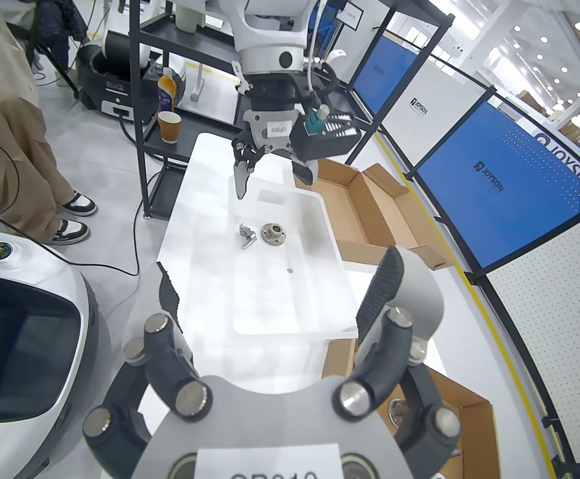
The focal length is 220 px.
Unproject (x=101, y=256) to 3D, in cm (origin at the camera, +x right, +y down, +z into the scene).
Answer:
(-86.3, 10.1, 100.4)

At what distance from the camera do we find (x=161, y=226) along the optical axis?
1.192 metres

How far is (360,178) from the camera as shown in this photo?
2.226ft

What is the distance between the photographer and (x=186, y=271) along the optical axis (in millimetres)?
338

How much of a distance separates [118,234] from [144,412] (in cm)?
112.0

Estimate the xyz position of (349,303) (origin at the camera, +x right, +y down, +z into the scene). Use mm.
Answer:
(98, 103, 323)

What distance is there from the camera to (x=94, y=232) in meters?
1.043

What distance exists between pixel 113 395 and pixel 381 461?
0.079 metres

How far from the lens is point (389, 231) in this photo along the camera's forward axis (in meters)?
0.532

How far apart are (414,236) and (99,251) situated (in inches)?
52.59

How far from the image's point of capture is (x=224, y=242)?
1.297 feet

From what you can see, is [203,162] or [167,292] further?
[203,162]

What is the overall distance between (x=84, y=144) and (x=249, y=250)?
157.8cm

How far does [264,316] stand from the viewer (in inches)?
13.53

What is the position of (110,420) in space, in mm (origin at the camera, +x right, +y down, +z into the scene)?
(-50, 53, 58)

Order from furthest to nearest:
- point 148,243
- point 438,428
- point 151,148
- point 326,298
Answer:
1. point 148,243
2. point 151,148
3. point 326,298
4. point 438,428

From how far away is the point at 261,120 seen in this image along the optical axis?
0.262m

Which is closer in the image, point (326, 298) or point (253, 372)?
point (253, 372)

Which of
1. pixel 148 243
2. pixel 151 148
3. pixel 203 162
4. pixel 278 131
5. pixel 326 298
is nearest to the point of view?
pixel 278 131

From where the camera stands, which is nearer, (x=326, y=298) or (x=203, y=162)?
(x=326, y=298)

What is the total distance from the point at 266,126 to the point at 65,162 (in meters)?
1.544

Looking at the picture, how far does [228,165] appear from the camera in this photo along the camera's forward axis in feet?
1.730
